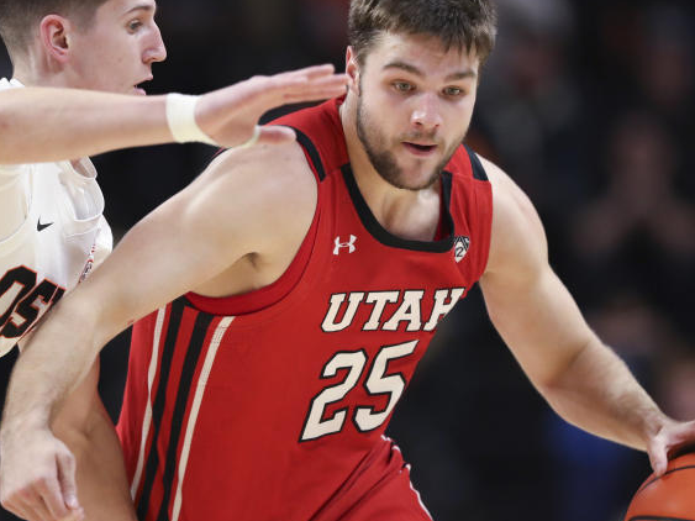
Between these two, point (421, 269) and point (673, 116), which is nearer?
point (421, 269)

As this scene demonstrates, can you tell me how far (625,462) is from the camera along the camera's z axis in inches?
678

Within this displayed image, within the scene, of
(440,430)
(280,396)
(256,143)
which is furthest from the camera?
(440,430)

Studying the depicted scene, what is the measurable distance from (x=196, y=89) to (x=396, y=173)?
1040 cm

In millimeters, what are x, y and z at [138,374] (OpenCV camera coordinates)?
(-646, 354, 9286)

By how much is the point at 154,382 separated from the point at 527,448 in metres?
9.93

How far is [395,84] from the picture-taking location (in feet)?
27.9

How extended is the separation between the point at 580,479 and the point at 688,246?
7.67ft

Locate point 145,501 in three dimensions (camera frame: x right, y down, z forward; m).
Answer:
(-0.63, 0.75, 9.28)

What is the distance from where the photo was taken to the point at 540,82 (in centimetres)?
1998

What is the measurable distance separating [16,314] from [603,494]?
938cm

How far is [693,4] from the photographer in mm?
22123

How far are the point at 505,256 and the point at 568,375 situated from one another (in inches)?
27.0

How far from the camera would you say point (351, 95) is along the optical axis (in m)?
8.92

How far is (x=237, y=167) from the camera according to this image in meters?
8.22

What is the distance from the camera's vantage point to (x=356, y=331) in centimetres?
890

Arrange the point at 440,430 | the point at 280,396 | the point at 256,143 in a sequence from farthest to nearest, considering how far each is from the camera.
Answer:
the point at 440,430 > the point at 280,396 > the point at 256,143

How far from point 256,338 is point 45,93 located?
5.09ft

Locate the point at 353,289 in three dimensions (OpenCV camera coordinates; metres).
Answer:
(0.02, 0.08, 8.76)

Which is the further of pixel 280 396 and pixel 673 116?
pixel 673 116

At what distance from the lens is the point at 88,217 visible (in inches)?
346

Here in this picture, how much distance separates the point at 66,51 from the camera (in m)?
8.52

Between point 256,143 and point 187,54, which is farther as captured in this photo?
point 187,54
